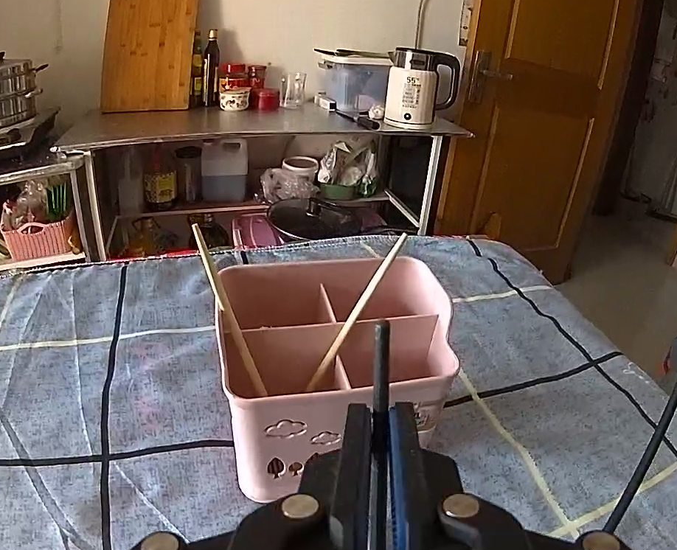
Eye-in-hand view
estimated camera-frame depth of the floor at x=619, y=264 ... 231 cm
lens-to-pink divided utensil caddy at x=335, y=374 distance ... 29 cm
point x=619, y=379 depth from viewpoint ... 42 cm
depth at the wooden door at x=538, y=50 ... 133 cm
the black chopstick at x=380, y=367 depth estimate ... 13 cm
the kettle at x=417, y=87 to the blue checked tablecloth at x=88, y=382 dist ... 113 cm
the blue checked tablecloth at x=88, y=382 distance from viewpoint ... 37 cm
